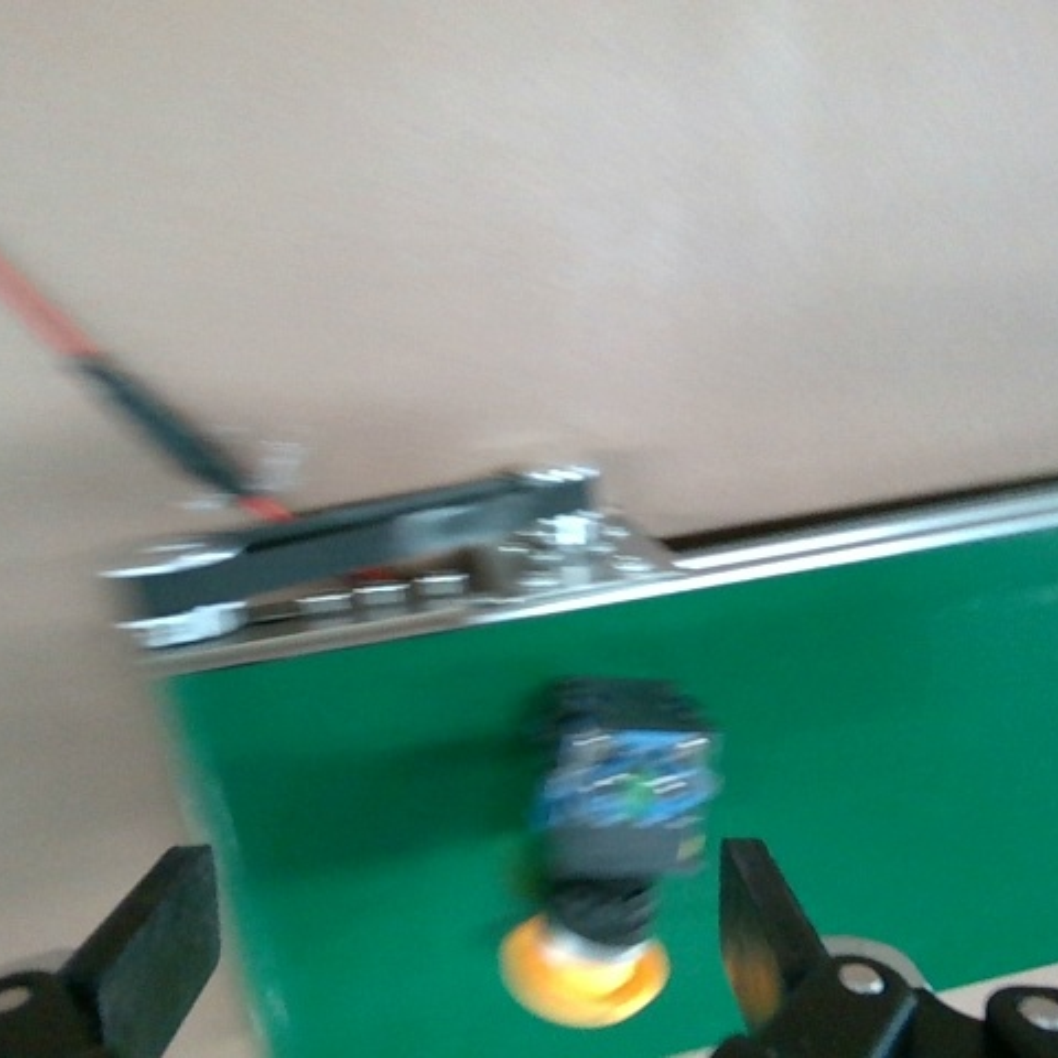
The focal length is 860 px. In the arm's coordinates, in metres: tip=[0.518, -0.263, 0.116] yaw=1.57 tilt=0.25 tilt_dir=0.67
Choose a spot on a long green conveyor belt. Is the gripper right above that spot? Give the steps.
Long green conveyor belt: at (959, 708)
Where the gripper would land: (451, 722)
Error right in the image ≈ 0.143 m
Error up in the image ≈ -0.011 m
Image right, in the arm's axes = (cos(yaw), sin(yaw)) = (cos(1.57), sin(1.57)) = (0.001, 1.000)
Image up, in the arm's axes = (-sin(yaw), cos(yaw)) = (-1.000, 0.001)
Move = error right · image right + error up · image up = 0.143 · (0.001, 1.000) + (-0.011) · (-1.000, 0.001) = (0.011, 0.143) m
Goal = tip + move = (0.518, -0.263) + (0.011, 0.143) = (0.529, -0.120) m
Length of the move = √(0.011² + 0.143²) = 0.143 m
Lined up (within 0.02 m)? 0.143 ≥ 0.02, so no
